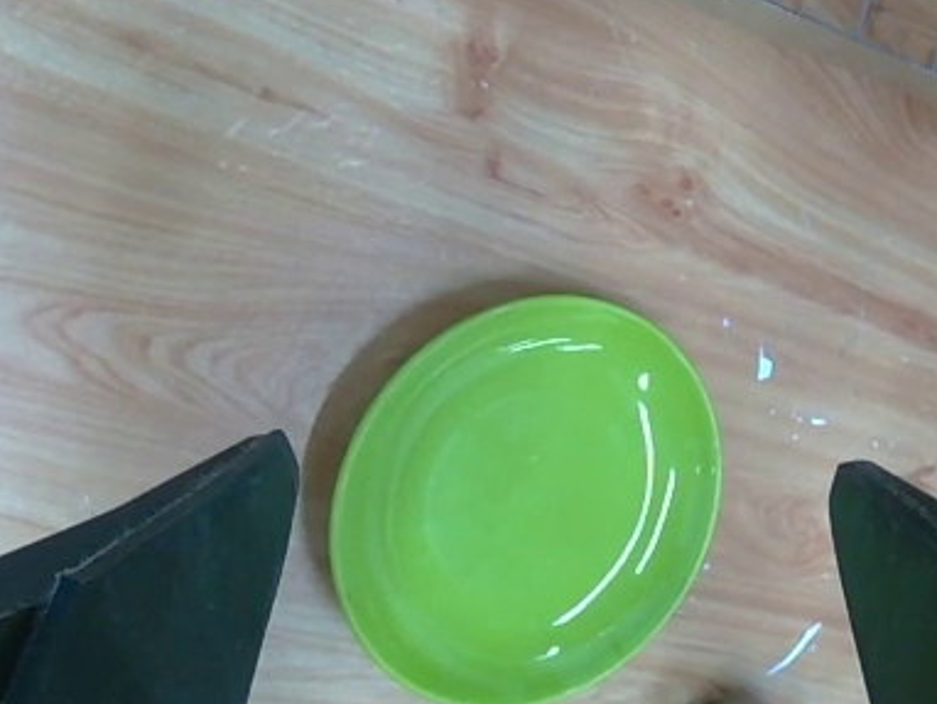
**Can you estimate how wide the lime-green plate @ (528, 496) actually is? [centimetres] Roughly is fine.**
about 15 centimetres

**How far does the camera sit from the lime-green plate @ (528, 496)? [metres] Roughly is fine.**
about 0.34 metres

